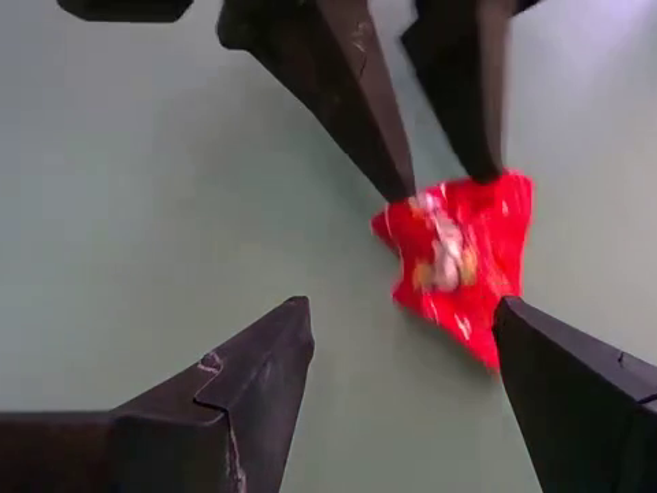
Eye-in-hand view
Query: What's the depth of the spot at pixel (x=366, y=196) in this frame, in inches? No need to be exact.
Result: Somewhere near 7 inches.
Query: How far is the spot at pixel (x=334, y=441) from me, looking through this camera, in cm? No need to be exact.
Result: Depth: 14 centimetres.
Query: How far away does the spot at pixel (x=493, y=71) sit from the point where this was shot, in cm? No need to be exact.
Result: I'd say 14 centimetres.
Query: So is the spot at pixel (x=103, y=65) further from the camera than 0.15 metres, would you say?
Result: yep
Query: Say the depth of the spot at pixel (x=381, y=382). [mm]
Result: 148 millimetres from the camera.
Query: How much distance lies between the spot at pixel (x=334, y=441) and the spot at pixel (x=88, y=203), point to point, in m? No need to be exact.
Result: I get 0.12 metres.
